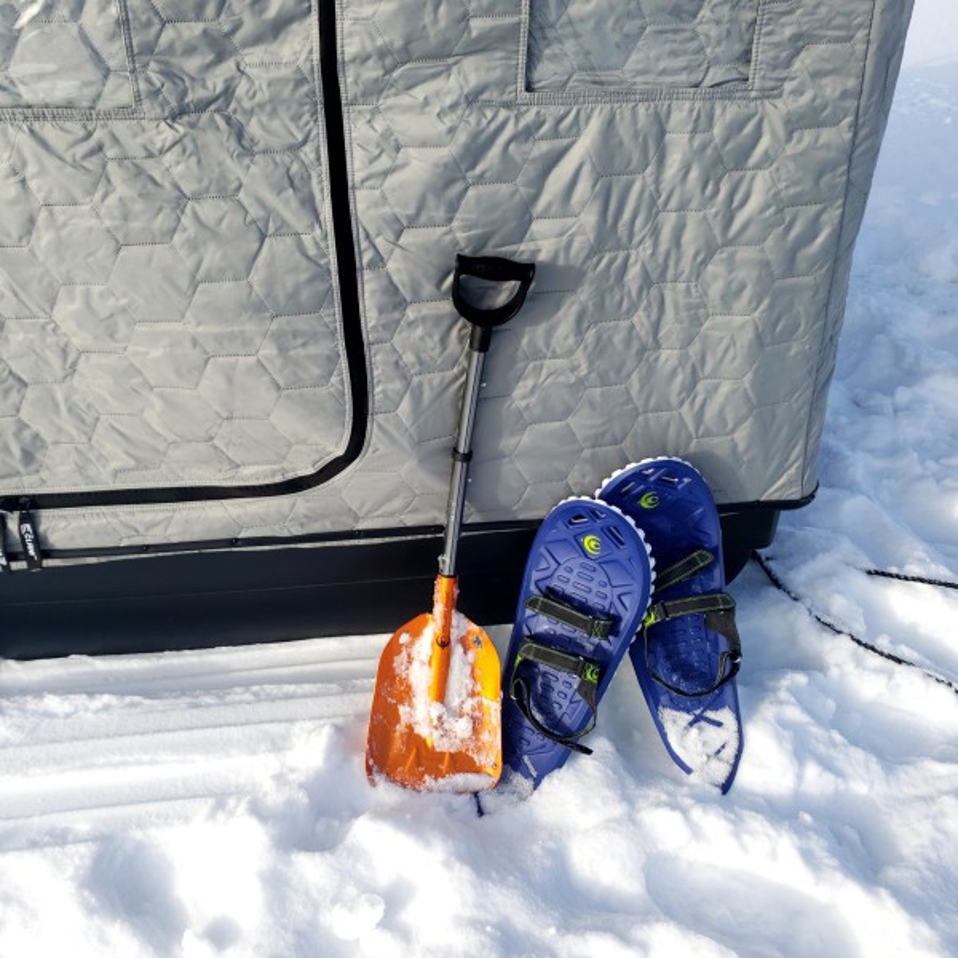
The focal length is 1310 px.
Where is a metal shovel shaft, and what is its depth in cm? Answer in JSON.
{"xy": [462, 462], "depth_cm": 201.5}
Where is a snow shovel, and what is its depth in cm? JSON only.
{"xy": [443, 639], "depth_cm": 210.6}
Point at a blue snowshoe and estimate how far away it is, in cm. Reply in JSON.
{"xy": [685, 618], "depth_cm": 220.2}
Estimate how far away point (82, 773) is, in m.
2.034
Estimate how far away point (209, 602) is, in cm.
219.5
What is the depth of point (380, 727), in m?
2.099
